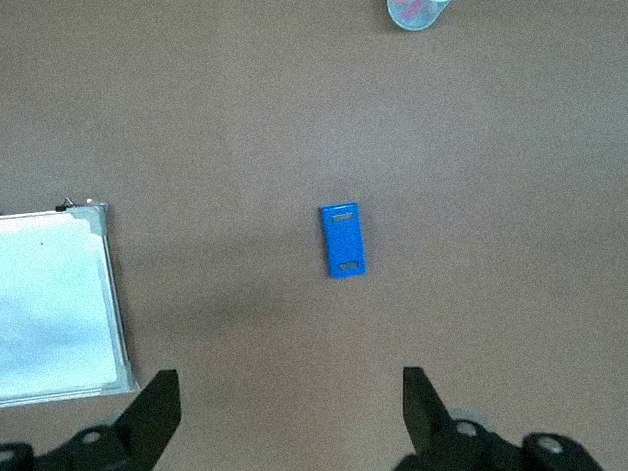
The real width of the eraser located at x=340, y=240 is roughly 6.0 centimeters.
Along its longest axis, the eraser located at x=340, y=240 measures 11.1 centimeters.
